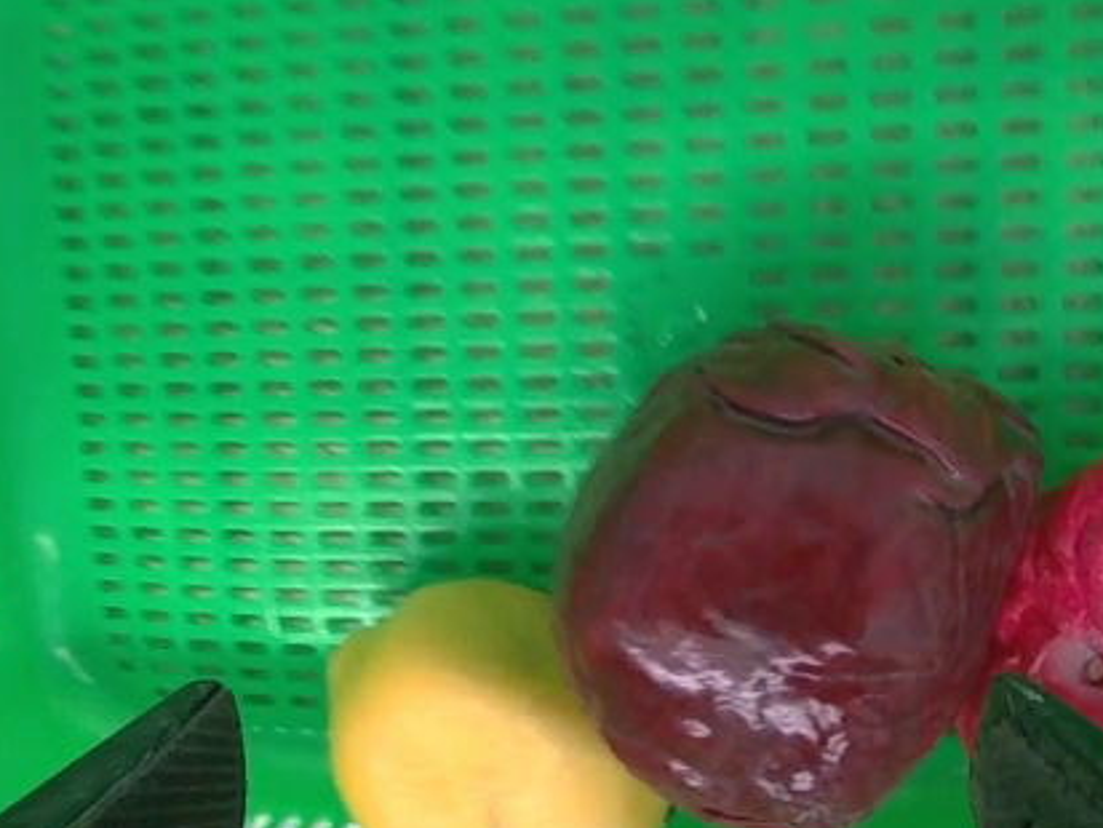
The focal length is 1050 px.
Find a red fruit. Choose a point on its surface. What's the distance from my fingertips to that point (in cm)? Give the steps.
Where the fingertips would meet: pixel (606, 736), depth ≈ 9.5 cm
Red fruit: pixel (797, 532), depth ≈ 14.8 cm
Forward = object depth - fingertip depth = 14.8 - 9.5 = 5.3 cm
Right of the fingertips ≈ 2.8 cm
Down from the fingertips ≈ -1.0 cm
Total distance = √(forward² + right² + down²) = √(5.3² + 2.8² + (-1.0)²) = 6.1 cm
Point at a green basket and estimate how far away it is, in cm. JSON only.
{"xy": [257, 113], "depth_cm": 22.3}
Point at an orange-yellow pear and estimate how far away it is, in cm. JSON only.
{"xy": [476, 767], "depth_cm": 18.4}
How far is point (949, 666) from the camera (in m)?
0.149
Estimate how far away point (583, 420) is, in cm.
21.8
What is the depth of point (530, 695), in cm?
18.6
